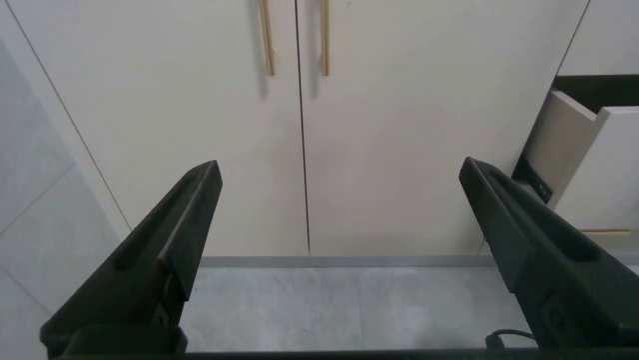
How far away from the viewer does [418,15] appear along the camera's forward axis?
44.4 cm

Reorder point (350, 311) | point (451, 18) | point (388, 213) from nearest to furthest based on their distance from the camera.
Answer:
point (451, 18), point (388, 213), point (350, 311)

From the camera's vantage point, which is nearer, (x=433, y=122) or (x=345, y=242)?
(x=433, y=122)

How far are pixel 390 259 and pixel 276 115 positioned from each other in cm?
51.2

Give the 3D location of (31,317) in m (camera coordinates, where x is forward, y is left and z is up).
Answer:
(0.530, 0.466, -0.218)

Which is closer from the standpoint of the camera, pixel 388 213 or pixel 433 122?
pixel 433 122

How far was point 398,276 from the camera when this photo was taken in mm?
846

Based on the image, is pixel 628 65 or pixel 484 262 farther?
pixel 484 262

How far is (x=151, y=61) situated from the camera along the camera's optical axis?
1.597 feet

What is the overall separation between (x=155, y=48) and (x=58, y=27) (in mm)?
133

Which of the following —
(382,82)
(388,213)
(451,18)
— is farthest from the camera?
(388,213)

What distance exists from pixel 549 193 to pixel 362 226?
345mm

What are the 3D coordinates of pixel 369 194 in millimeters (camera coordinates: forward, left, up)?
(647, -106, -20)

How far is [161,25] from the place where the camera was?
1.495ft

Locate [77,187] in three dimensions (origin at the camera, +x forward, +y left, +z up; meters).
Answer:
(0.612, 0.451, -0.006)

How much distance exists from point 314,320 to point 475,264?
0.45 metres

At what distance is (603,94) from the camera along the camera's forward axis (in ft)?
1.69

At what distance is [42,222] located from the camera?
54.4 cm

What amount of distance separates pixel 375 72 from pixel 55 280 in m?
0.65

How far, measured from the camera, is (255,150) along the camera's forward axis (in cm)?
58.4

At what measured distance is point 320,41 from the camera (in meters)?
0.45

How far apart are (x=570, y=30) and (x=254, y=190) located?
22.39 inches

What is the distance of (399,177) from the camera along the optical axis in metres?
0.62
